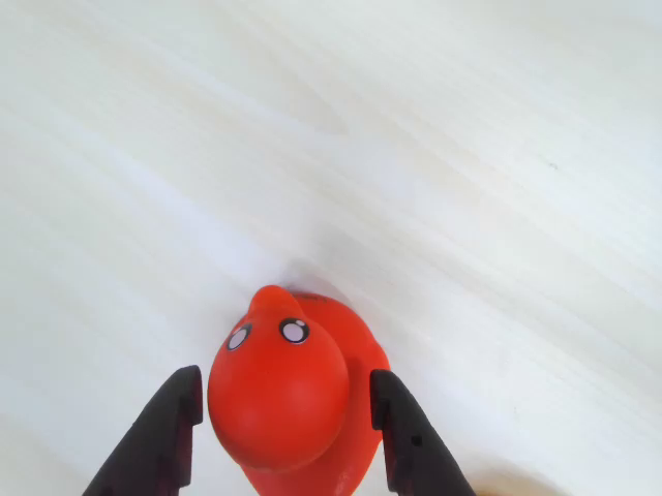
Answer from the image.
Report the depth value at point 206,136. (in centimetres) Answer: 16.0 cm
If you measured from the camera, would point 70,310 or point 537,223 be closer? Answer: Point 537,223
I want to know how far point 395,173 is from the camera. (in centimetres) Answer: 15.1 cm
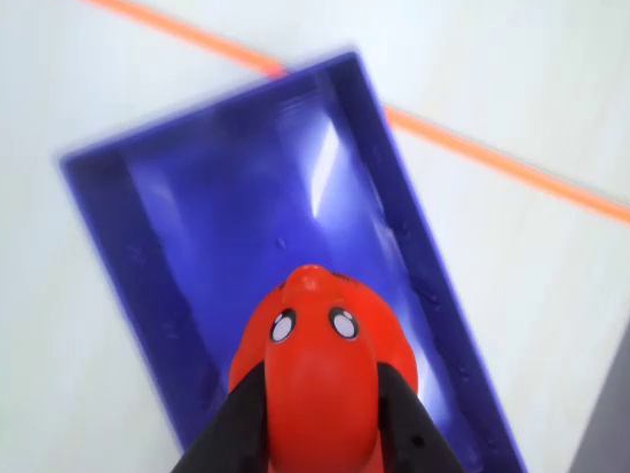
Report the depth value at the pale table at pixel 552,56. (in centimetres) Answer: 25.5 cm
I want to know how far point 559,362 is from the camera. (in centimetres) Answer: 22.9 cm
